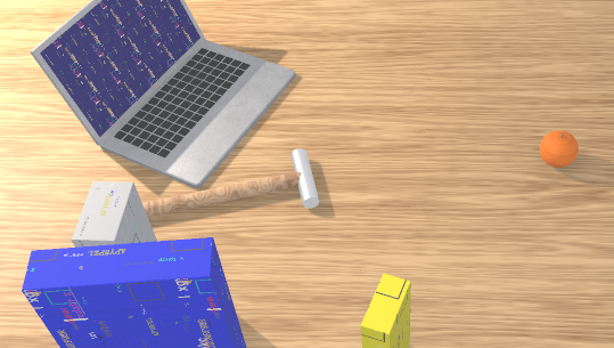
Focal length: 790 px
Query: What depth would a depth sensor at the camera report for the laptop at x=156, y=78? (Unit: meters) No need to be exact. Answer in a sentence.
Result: Relative to the camera, the laptop at x=156, y=78 sits at a depth of 1.5 m.
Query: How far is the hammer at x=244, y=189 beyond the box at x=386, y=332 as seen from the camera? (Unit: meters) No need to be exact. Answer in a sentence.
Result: The distance from the camera to the hammer at x=244, y=189 minus the distance to the box at x=386, y=332 comes out to 0.4 m.
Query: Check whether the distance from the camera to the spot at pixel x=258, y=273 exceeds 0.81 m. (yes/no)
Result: yes
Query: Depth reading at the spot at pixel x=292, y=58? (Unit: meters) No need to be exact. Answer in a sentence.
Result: The camera is separated from the spot at pixel x=292, y=58 by 1.5 m.
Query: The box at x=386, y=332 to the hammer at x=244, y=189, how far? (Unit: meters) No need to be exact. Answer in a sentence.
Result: Taking depth into account, the box at x=386, y=332 and the hammer at x=244, y=189 are 0.4 m apart.
